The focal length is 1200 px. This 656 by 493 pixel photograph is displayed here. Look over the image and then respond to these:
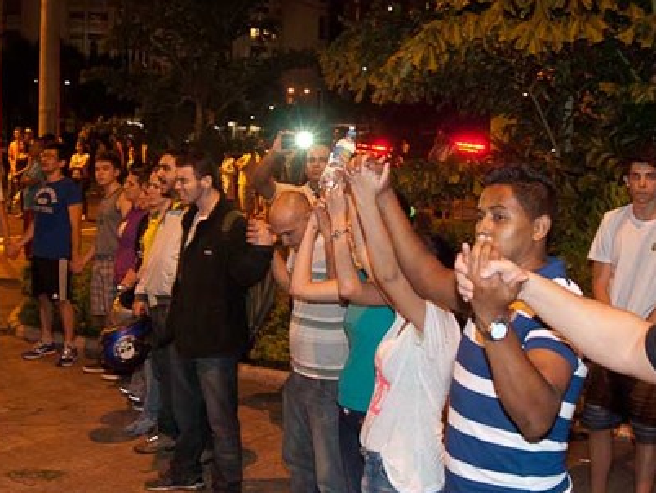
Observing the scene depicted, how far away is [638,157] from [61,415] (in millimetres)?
4931

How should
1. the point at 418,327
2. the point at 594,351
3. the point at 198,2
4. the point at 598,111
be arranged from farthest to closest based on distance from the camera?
the point at 198,2 → the point at 598,111 → the point at 418,327 → the point at 594,351

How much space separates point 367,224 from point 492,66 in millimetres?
4673

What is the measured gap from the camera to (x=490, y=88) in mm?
8542

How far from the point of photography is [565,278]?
12.1 feet

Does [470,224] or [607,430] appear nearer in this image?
[607,430]

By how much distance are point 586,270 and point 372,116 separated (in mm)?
19434

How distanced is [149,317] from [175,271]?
26.3 inches

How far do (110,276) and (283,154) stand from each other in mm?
2636

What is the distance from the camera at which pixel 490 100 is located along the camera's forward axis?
8.61 metres

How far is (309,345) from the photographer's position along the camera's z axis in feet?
19.3

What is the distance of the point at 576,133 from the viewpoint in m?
8.32

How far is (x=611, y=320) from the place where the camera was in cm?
307

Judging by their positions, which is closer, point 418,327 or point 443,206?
point 418,327

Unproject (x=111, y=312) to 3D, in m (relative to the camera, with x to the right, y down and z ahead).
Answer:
(-1.77, 0.54, 9.76)

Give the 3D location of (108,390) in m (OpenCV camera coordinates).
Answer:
(-1.85, 1.21, 10.00)

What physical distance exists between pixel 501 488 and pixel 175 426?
15.8 ft

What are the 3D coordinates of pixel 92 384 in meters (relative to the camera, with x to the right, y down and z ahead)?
(-2.02, 1.18, 10.19)

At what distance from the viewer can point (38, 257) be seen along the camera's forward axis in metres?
10.8

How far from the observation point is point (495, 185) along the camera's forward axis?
12.3 feet

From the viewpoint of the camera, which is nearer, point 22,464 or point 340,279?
point 340,279

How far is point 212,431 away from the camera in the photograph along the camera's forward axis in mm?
6920

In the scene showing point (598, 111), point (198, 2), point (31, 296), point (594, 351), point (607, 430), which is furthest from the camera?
point (198, 2)
